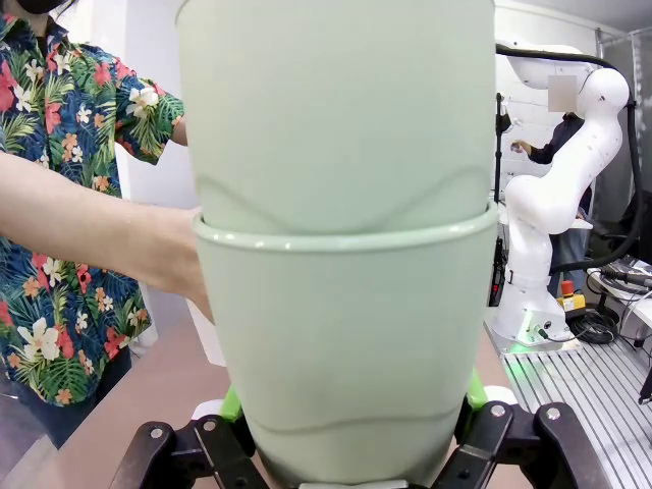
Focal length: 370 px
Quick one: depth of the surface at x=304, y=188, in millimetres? Depth: 64 millimetres.
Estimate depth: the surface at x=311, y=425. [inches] Looks like 3.2 inches.
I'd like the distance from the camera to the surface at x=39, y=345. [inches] That's 18.1 inches.
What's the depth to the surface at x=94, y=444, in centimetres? Somewhere near 36.5 centimetres.
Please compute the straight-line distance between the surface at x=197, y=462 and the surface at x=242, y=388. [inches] 1.1 inches
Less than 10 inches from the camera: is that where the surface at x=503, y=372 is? no
